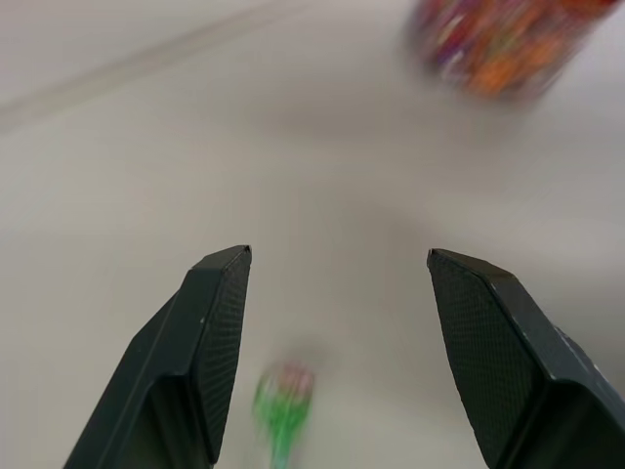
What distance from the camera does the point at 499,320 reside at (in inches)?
2.64

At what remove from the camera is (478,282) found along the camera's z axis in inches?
2.99

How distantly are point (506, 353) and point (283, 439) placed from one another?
13.3 centimetres

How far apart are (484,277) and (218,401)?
55mm

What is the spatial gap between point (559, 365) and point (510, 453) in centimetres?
1.9

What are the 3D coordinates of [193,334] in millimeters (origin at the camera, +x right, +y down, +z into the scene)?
(-19, 16, 63)

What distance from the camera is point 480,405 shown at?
0.073 meters

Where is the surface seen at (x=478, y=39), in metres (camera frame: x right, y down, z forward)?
(0.123, -0.143, 0.279)

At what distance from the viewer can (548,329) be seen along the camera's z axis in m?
0.064

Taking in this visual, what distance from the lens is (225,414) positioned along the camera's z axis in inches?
2.95

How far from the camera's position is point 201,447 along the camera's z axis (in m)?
0.067

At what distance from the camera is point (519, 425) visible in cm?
6.2

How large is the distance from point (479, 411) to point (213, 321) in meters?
0.053

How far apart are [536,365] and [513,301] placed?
0.045ft

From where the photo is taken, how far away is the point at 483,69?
0.292 metres

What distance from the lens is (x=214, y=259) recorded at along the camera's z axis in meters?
0.084

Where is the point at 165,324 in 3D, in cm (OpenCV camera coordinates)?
(-2.4, 1.5, 6.5)

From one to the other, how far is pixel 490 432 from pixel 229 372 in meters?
0.050
